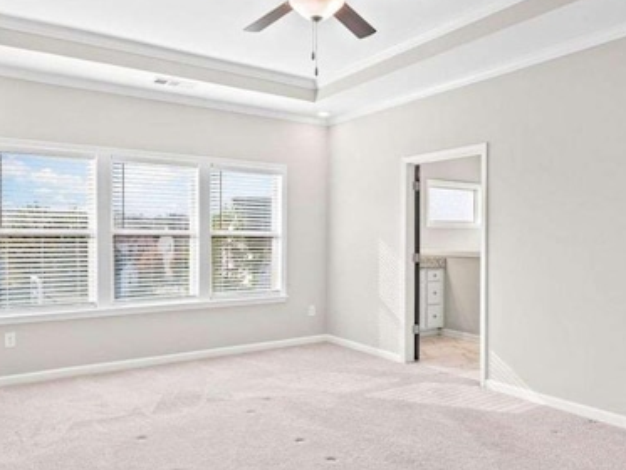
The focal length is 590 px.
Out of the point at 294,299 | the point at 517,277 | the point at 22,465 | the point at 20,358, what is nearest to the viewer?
the point at 22,465

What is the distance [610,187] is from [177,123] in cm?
407

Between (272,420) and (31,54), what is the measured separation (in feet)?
10.8

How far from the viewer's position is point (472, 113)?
4.90m

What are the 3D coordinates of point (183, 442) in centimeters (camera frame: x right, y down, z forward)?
(-76, 125, 381)

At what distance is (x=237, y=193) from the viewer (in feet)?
21.0

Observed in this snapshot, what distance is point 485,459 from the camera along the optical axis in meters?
3.31

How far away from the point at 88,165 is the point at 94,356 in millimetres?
1711

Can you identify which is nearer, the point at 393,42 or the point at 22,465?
the point at 22,465

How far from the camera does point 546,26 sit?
3646mm

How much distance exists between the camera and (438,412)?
4.20m

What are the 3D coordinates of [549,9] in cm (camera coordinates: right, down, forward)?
(146, -140, 343)

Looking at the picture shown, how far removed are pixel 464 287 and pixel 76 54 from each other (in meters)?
4.76

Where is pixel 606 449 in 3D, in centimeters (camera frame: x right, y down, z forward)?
(173, 126, 336)

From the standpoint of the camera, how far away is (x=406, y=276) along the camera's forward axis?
227 inches

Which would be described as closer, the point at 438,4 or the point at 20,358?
the point at 438,4

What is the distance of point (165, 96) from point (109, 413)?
2958mm

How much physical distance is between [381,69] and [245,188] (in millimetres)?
2112

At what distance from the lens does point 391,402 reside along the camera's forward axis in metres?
4.49

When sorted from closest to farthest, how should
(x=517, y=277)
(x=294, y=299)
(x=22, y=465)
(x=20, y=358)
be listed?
1. (x=22, y=465)
2. (x=517, y=277)
3. (x=20, y=358)
4. (x=294, y=299)

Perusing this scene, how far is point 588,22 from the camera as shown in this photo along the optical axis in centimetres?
356

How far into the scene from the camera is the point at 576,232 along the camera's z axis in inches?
157

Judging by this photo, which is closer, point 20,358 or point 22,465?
point 22,465
